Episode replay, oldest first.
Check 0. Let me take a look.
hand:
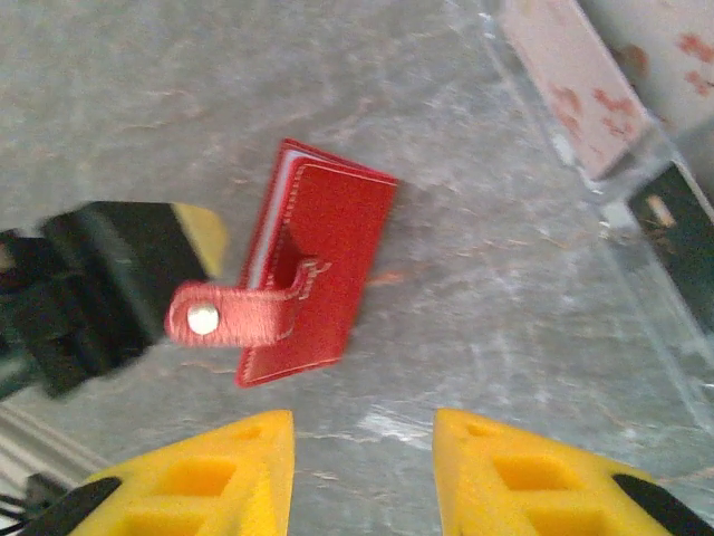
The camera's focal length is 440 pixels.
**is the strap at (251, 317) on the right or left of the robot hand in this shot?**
Left

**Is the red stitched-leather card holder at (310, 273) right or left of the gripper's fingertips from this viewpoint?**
Left

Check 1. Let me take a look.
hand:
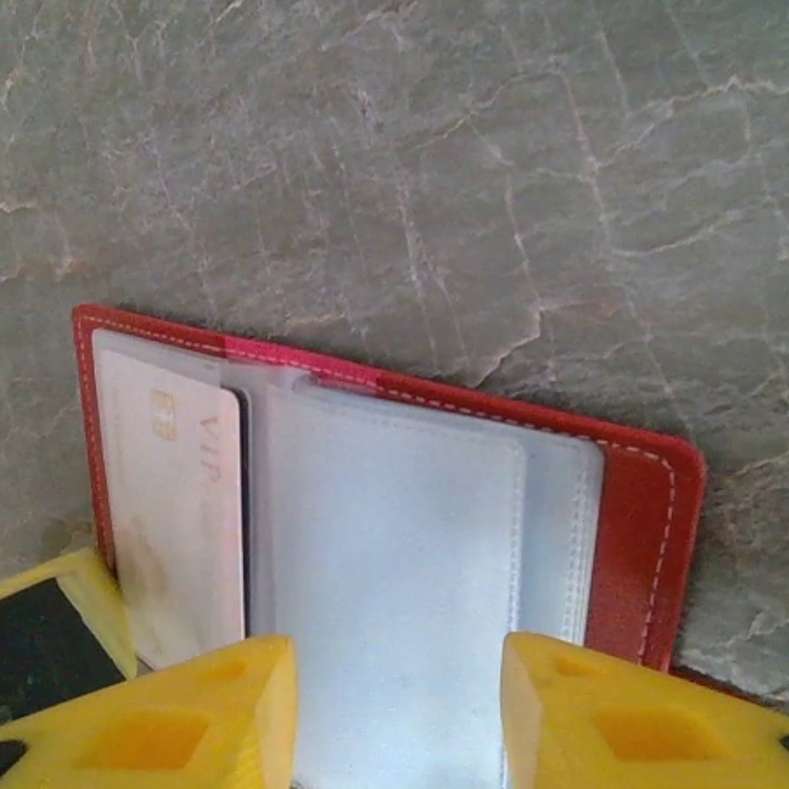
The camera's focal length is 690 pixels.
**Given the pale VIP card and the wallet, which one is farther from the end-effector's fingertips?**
The pale VIP card

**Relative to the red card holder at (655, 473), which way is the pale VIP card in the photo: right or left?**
Left

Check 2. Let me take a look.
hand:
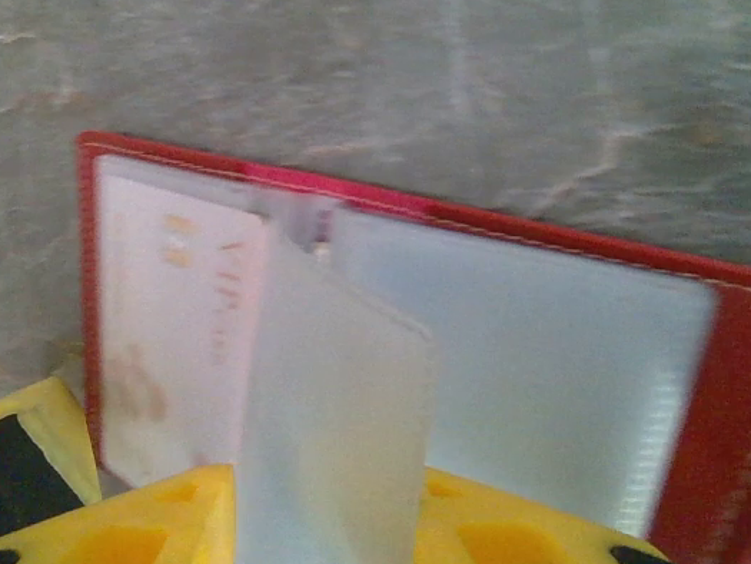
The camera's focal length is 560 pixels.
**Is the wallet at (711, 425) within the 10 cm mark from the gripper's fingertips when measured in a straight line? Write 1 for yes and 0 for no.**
1

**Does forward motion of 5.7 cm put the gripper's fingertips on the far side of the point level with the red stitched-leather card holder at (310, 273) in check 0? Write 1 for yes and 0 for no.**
0

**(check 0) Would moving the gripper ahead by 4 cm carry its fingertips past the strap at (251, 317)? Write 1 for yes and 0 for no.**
0

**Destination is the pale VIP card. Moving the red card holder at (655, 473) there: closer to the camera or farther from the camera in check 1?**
Farther

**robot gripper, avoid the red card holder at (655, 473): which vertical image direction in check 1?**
Down

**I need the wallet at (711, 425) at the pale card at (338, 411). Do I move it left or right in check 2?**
Left

